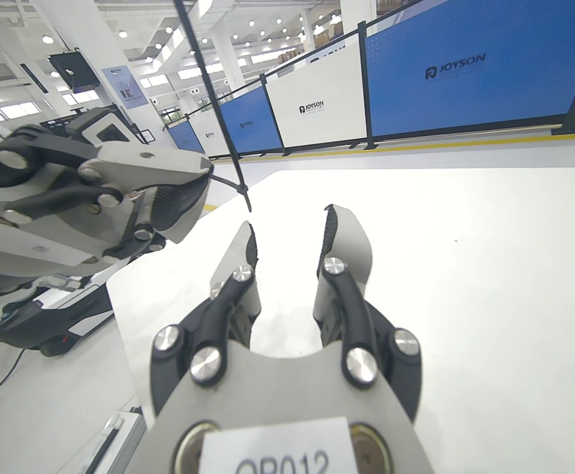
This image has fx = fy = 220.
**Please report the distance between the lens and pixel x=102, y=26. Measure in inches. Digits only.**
144.9

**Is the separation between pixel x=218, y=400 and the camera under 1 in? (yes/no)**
no

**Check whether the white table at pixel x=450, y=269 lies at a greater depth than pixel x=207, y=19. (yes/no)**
no

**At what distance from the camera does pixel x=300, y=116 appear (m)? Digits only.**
2.740

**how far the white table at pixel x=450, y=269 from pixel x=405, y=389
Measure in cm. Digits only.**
23.5

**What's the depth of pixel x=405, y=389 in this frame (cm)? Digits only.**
6.1

